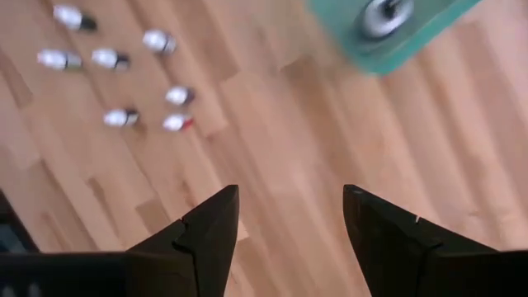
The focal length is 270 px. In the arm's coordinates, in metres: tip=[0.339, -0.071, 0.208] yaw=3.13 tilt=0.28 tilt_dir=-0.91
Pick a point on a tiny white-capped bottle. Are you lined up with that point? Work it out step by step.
Tiny white-capped bottle: at (59, 60)
Going straight down, the gripper lands at: (306, 139)
Error right in the image ≈ -0.284 m
Error up in the image ≈ 0.091 m
Image right, in the arm's axes = (cos(yaw), sin(yaw)) = (cos(3.13), sin(3.13)) = (-1.000, 0.012)
Image up, in the arm's axes = (-sin(yaw), cos(yaw)) = (-0.012, -1.000)
Move = error right × image right + error up × image up = -0.284 × (-1.000, 0.012) + 0.091 × (-0.012, -1.000) = (0.283, -0.094) m
New position = tip + move = (0.339, -0.071) + (0.283, -0.094) = (0.622, -0.165) m
Length of the move = √(0.283² + (-0.094)²) = 0.298 m
Lined up (within 0.02 m)? 0.298 ≥ 0.02, so no
